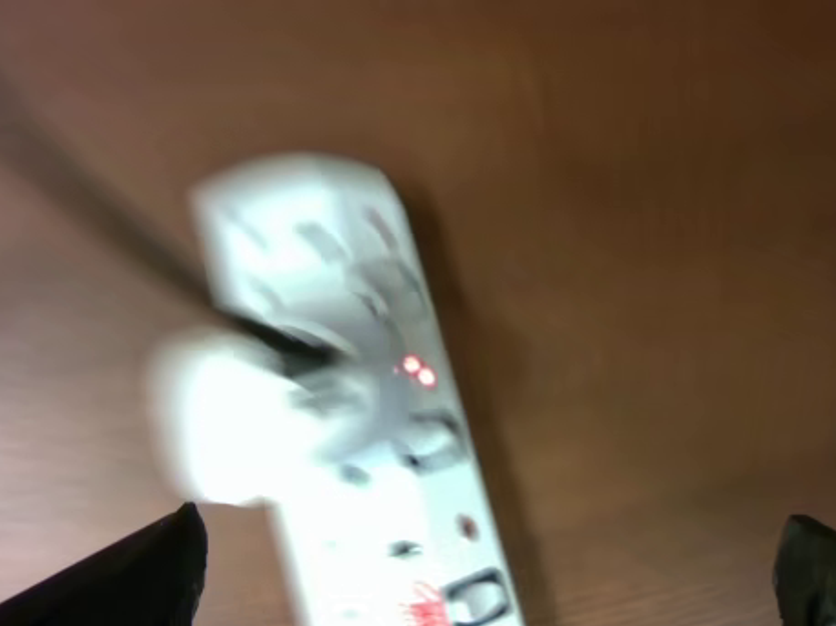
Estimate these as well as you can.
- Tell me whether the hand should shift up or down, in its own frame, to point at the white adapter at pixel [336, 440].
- Down
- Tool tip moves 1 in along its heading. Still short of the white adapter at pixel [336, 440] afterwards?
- Yes
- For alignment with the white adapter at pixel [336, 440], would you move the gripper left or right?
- Left
